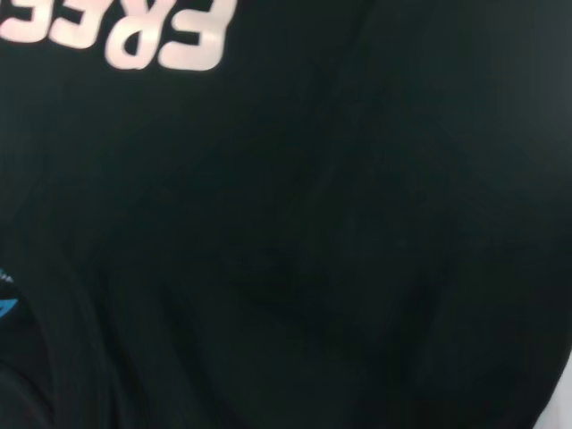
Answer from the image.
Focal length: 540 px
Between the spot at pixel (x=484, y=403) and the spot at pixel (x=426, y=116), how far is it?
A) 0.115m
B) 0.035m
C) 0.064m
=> A) 0.115m
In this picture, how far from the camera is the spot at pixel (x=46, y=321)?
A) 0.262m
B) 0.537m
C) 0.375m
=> A) 0.262m
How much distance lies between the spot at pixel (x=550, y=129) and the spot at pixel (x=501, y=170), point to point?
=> 0.024m
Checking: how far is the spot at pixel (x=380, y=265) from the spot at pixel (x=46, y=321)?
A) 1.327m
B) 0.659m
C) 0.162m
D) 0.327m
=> C) 0.162m
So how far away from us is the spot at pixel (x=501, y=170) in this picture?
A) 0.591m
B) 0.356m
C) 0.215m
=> C) 0.215m
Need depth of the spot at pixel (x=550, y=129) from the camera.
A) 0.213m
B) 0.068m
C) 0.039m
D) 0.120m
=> A) 0.213m
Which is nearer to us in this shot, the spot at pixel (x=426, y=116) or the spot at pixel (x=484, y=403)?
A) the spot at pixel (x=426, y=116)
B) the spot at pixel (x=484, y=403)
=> B) the spot at pixel (x=484, y=403)
